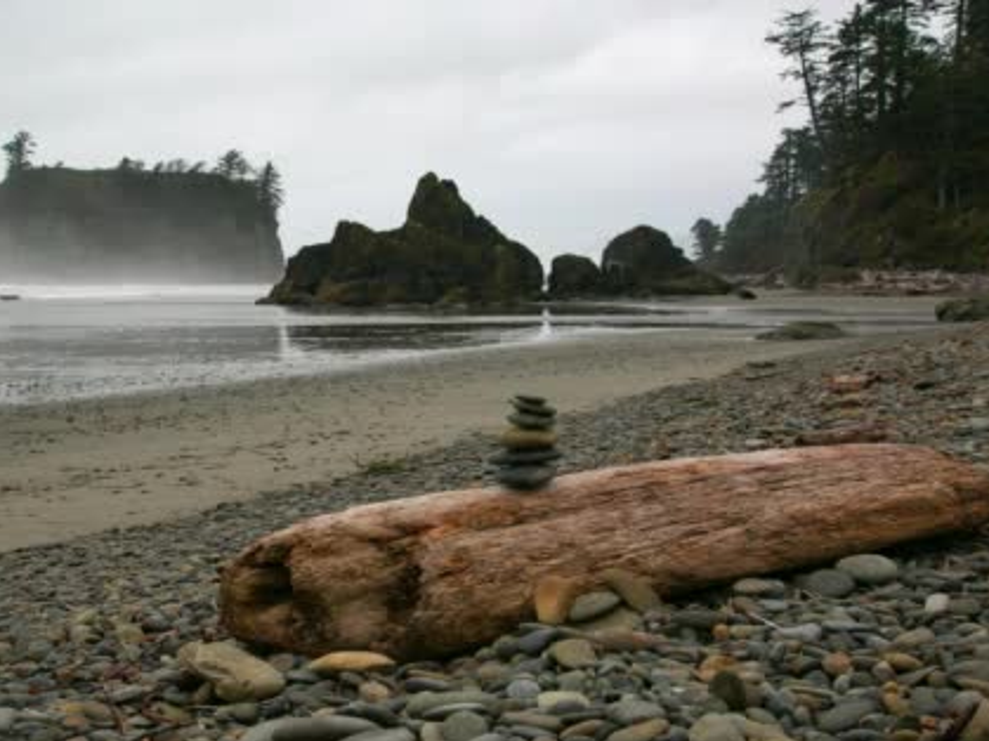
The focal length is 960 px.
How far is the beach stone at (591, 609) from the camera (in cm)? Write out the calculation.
Endpoints: (566, 616), (620, 597)
True size ≈ 24.6 cm
Apparent size = sqrt((620 - 566)^2 + (616 - 597)^2) = 57 px
Distance = focal length * true size / apparent size = 960 * 24.6 / 57 = 414.3 cm
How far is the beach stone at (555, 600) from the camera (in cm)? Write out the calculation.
Endpoints: (555, 576), (555, 624)
True size ≈ 21.2 cm
Apparent size = 624 - 576 = 48 px
Distance = focal length * true size / apparent size = 960 * 21.2 / 48 = 424.0 cm
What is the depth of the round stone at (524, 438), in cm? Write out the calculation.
Endpoints: (500, 438), (557, 438)
True size ≈ 27.7 cm
Apparent size = 557 - 500 = 57 px
Distance = focal length * true size / apparent size = 960 * 27.7 / 57 = 466.5 cm
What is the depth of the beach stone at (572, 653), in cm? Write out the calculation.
Endpoints: (548, 657), (595, 650)
True size ≈ 18.3 cm
Apparent size = sqrt((595 - 548)^2 + (657 - 650)^2) = 48 px
Distance = focal length * true size / apparent size = 960 * 18.3 / 48 = 366.0 cm
